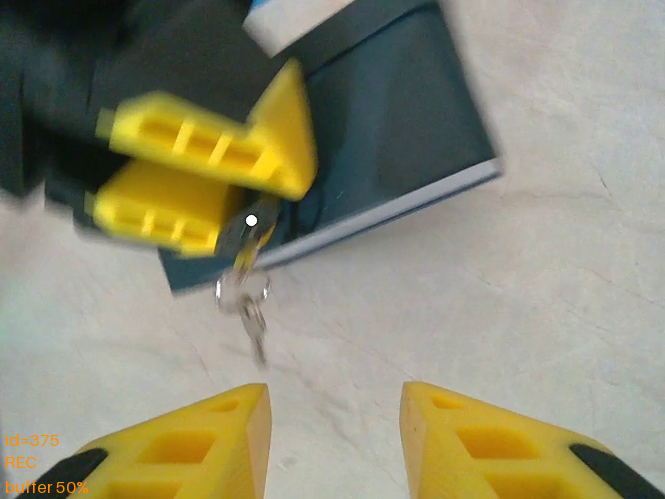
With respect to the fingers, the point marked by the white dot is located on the left.
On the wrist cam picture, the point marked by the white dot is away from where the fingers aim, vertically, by 2.0 centimeters up.
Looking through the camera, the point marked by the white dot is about 13.9 centimeters away.
